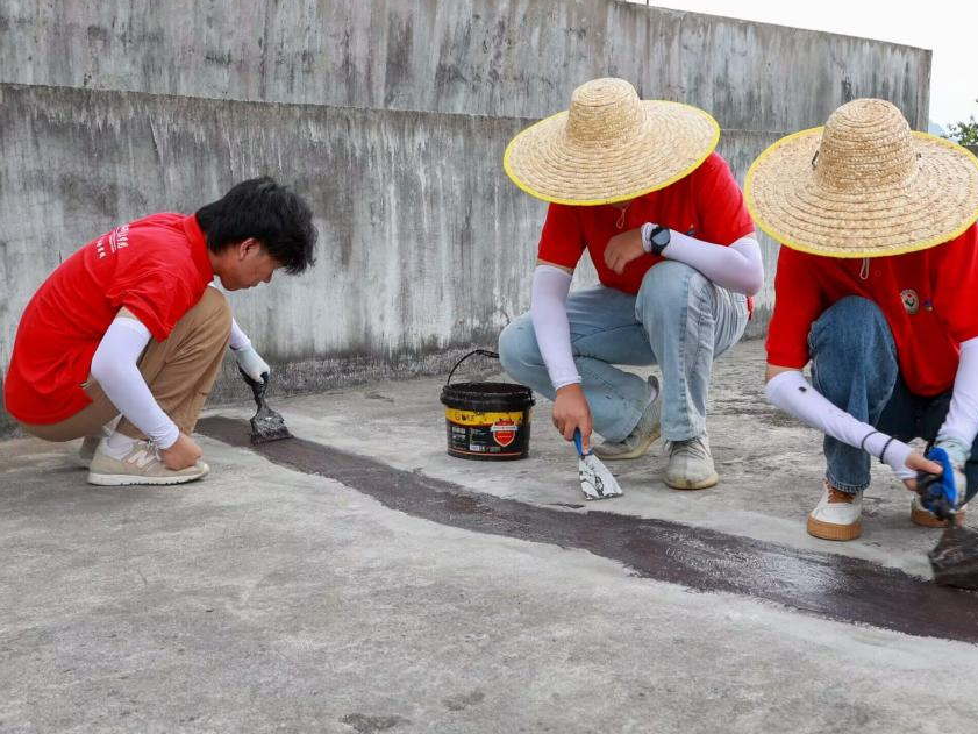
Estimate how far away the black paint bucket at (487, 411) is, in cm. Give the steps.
Edge pixels: (485, 348), (485, 460)
True span ≈ 34.2 cm
Apparent span = 460 - 348 = 112 px
Focal length ≈ 1110 px
Distance = focal length * true span / apparent span = 1110 * 34.2 / 112 = 338.9 cm
